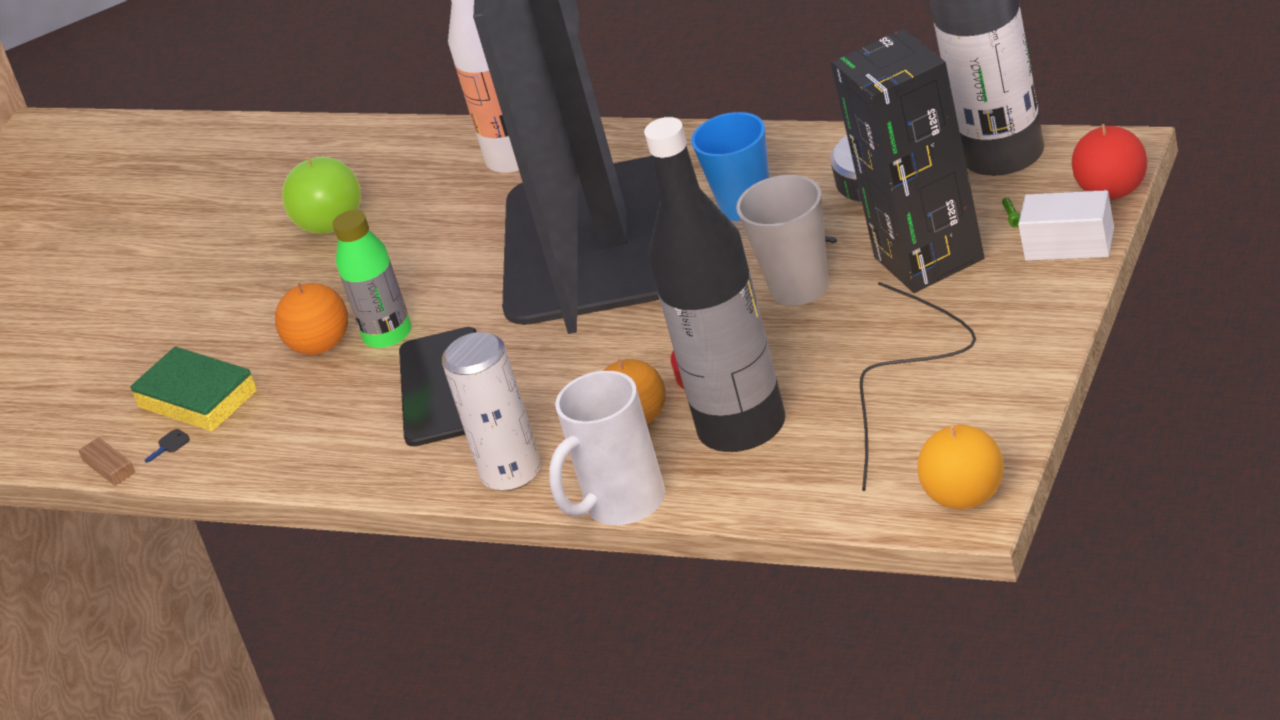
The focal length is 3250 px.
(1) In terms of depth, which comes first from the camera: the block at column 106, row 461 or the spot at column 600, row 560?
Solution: block at column 106, row 461
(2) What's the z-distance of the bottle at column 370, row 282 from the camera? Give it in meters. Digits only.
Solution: 2.87
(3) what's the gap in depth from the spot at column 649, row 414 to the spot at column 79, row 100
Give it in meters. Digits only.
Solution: 2.53
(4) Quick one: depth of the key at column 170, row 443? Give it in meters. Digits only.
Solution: 2.87
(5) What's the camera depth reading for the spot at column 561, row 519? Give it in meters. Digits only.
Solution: 2.67
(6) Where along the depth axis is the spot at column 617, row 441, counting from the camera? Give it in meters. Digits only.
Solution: 2.60
